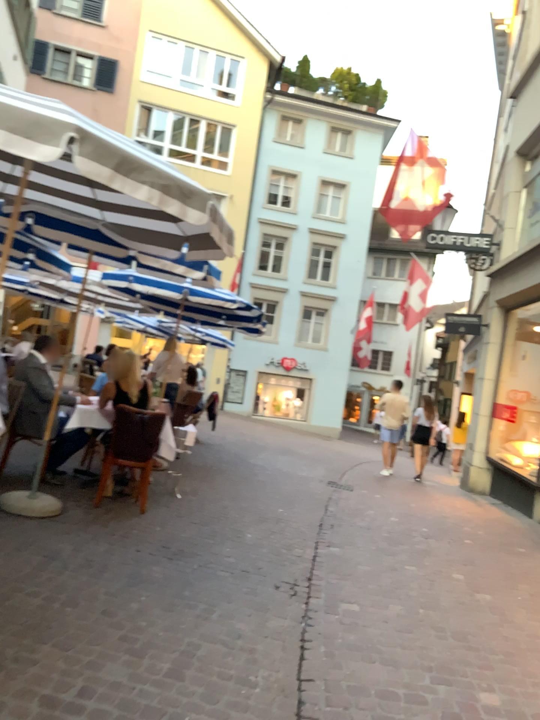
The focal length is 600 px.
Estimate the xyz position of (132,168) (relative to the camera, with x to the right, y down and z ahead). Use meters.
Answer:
(-0.48, -0.64, 2.11)

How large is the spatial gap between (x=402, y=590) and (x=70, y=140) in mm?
3542

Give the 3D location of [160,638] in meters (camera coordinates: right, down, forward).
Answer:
(-0.52, 1.38, 2.90)

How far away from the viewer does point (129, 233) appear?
3693 millimetres

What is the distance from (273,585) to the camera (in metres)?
3.89

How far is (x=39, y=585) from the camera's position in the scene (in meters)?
3.25

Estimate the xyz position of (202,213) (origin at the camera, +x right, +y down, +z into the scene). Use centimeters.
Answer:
(-26, -54, 236)

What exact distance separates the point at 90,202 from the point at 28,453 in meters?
2.14

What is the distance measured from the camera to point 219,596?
11.7ft

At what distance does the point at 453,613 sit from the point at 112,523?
2486 mm

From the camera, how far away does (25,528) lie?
4102mm

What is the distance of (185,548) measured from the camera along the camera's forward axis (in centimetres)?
428

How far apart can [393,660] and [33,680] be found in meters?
1.73

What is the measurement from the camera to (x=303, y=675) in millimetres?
2822

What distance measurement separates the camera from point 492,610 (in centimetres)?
396

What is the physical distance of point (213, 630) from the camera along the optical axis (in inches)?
122
